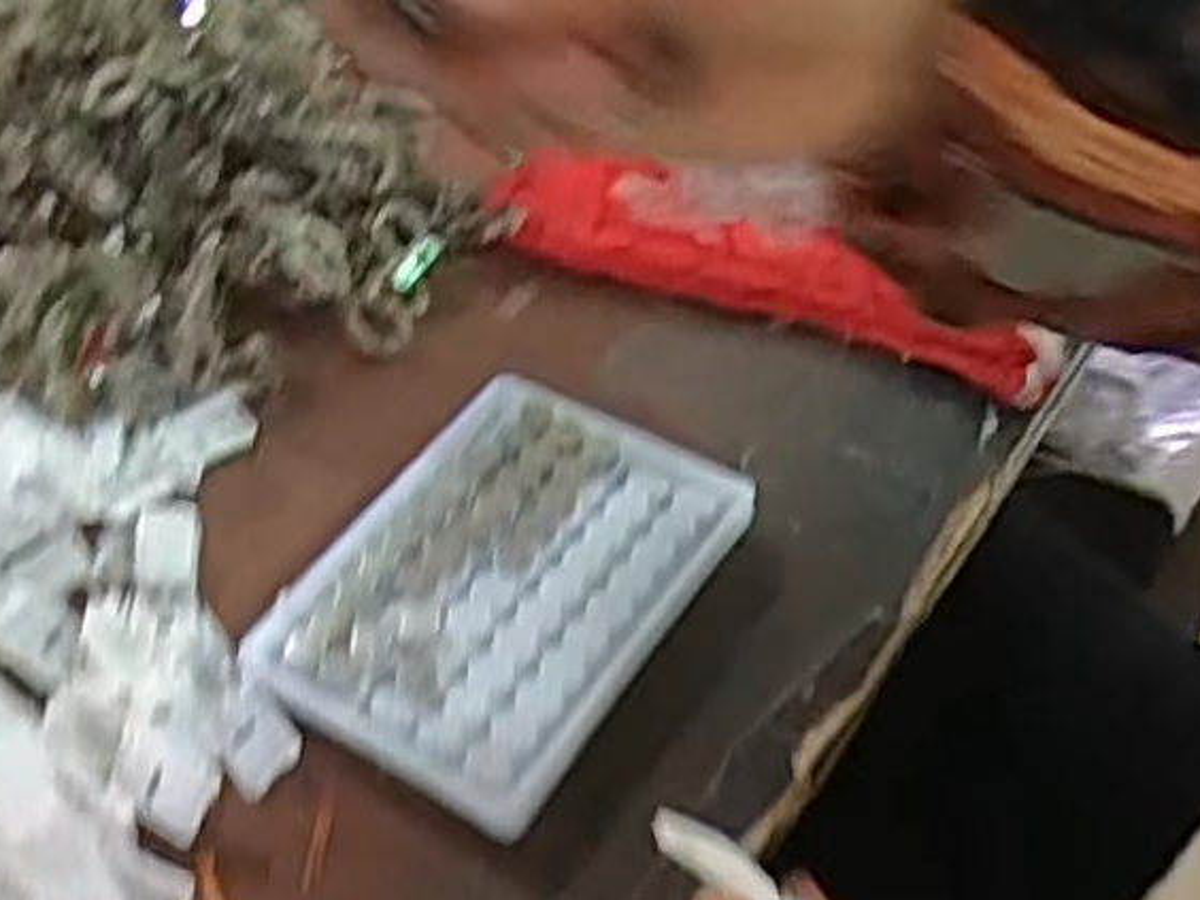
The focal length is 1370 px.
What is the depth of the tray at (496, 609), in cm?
39.8
